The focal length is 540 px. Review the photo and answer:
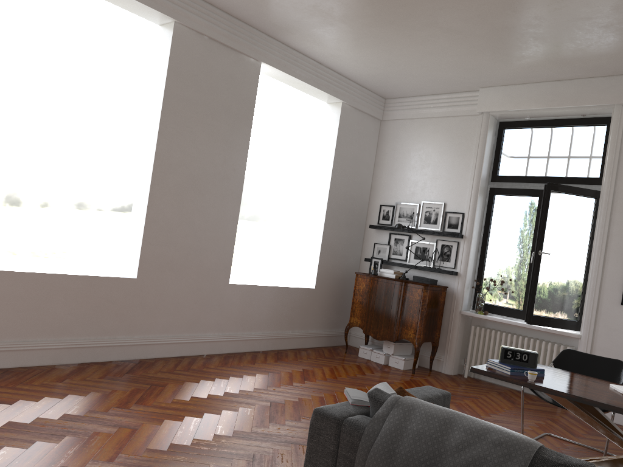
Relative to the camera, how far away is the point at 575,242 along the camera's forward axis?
21.8 ft

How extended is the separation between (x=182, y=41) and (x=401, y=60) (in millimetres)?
2746

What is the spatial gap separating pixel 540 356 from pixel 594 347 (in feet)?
2.24

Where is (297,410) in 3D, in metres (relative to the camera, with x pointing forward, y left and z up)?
(4.88, 0.12, -1.49)

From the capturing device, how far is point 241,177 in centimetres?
666

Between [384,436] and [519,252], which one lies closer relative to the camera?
[384,436]

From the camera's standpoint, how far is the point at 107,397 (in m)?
4.46

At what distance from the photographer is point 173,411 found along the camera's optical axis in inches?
172

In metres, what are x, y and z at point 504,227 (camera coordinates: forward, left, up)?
(7.47, -2.67, 0.24)

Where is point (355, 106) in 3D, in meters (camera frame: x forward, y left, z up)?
(8.11, -0.66, 2.08)

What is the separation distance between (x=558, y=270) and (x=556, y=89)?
2280 millimetres

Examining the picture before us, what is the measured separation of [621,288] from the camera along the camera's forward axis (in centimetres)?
621

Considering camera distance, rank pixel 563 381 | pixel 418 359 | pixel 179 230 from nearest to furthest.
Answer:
pixel 563 381, pixel 179 230, pixel 418 359

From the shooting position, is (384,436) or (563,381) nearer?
(384,436)

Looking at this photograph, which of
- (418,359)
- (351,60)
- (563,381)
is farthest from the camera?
(418,359)

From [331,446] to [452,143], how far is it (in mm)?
5960

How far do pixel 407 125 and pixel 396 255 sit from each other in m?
2.02

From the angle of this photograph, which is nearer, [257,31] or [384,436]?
[384,436]

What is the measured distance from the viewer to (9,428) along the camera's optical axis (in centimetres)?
358

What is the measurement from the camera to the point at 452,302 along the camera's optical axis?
7.53 m

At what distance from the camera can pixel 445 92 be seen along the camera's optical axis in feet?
25.8

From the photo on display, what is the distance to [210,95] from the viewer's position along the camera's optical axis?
20.3 ft

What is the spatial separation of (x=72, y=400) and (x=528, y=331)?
563 cm
